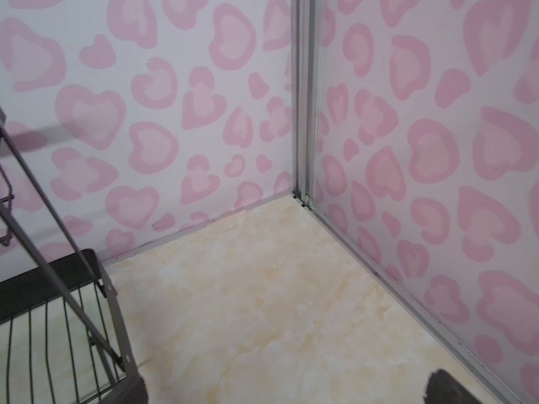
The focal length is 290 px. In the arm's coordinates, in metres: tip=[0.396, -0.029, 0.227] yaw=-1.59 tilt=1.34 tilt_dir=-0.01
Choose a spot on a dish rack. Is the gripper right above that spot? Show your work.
Dish rack: pixel (8, 392)
Spot straight below the gripper: below the image
Offset right in the image: about -0.287 m
Offset up in the image: about 0.087 m
Image right, in the arm's axes = (cos(yaw), sin(yaw)) = (cos(-1.59), sin(-1.59)) = (-0.019, -1.000)
Image up, in the arm's axes = (-sin(yaw), cos(yaw)) = (1.000, -0.019)
Move = offset right * image right + offset up * image up = -0.287 * (-0.019, -1.000) + 0.087 * (1.000, -0.019) = (0.092, 0.285) m
New position = tip + move = (0.396, -0.029) + (0.092, 0.285) = (0.488, 0.256) m
Distance to move = sqrt(0.092^2 + 0.285^2) = 0.299 m
Lined up (within 0.02 m)? 0.299 >= 0.02, so no
